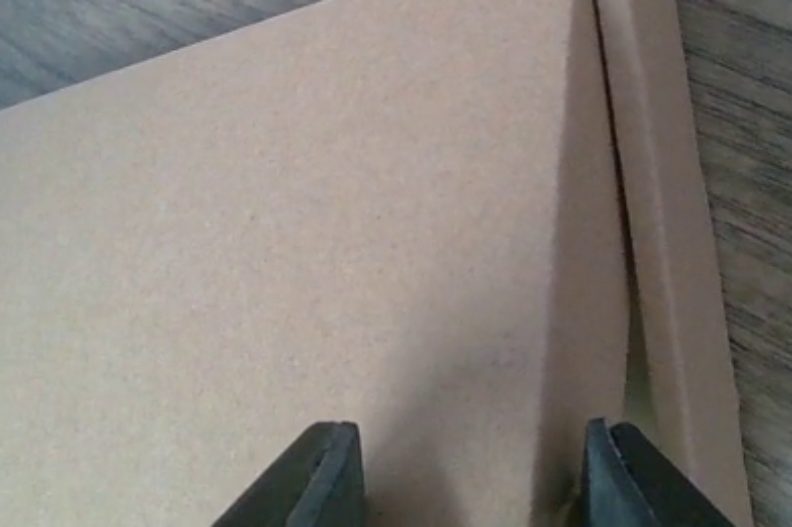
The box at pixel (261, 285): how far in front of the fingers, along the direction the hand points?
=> About 3.5 cm.
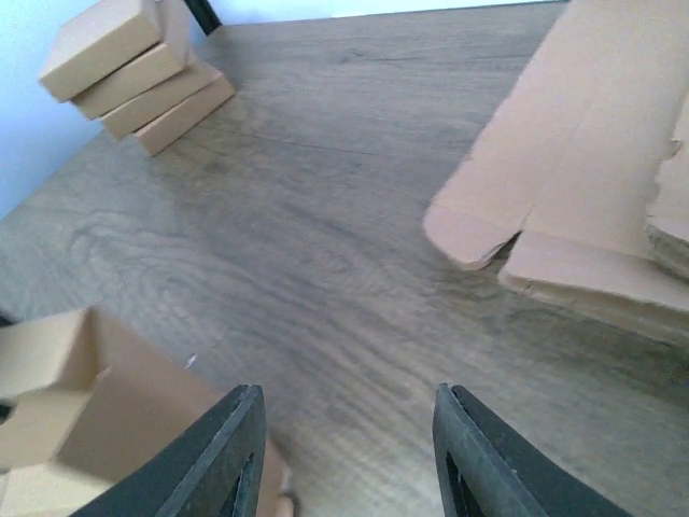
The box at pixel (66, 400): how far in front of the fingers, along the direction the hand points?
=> About 3.3 cm.
